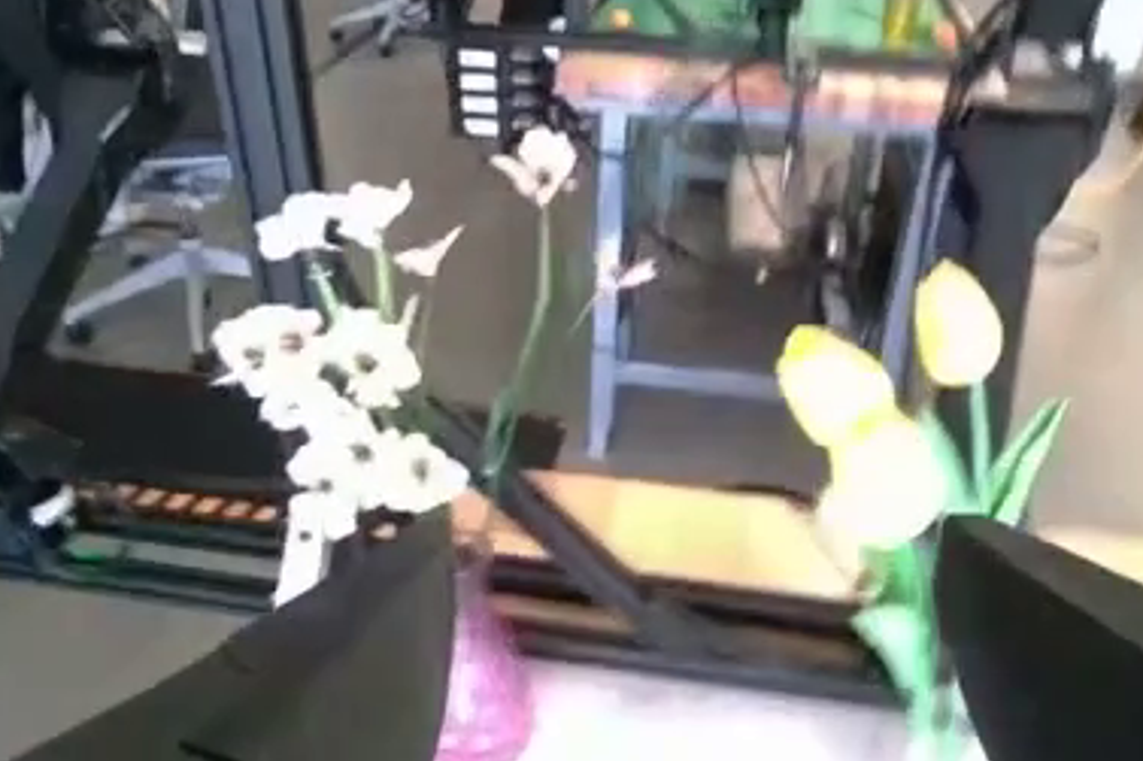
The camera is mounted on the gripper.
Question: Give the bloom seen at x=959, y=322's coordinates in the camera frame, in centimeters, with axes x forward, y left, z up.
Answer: (39.5, -15.0, 3.1)

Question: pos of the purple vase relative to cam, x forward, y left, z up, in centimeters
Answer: (54.5, 5.5, -17.1)

